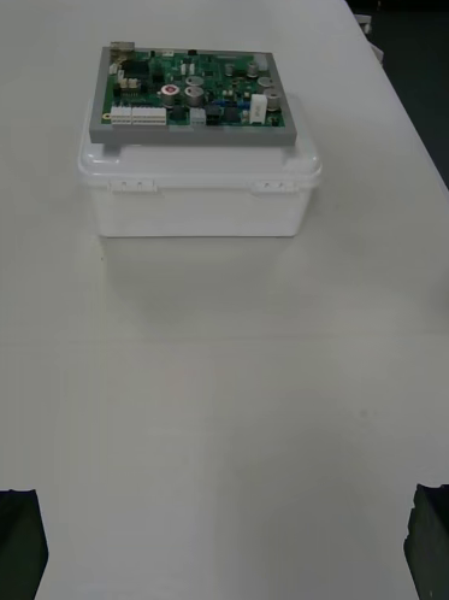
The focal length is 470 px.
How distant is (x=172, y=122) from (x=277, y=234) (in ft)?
0.573

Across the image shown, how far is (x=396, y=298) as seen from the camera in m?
0.539

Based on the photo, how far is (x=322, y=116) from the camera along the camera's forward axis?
763 mm

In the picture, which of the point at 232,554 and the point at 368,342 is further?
the point at 368,342

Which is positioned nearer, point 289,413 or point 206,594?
point 206,594

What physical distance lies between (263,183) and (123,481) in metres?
0.309

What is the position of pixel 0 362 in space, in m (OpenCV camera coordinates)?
(-0.213, 0.059, 0.454)

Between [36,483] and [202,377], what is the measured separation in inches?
6.59

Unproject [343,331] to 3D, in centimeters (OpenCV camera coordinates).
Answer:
(12.8, 3.4, 50.4)

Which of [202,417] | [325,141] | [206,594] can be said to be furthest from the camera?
[325,141]

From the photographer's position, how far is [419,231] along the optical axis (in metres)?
0.611

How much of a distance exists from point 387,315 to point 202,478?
0.882 feet

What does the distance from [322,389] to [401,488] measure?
110mm

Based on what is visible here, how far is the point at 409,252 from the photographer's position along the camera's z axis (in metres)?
0.586

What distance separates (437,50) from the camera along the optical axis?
253.7cm

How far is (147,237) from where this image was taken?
562 millimetres

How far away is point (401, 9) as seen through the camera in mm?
2759

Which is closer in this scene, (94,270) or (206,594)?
(206,594)

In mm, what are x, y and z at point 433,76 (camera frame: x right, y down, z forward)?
(1072, -1146, 2346)

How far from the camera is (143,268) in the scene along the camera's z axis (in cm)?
53.6

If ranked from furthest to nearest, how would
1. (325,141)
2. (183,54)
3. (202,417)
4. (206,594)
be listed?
(325,141), (183,54), (202,417), (206,594)

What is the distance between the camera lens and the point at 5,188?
0.599 meters

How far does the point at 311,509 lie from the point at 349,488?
3.9cm
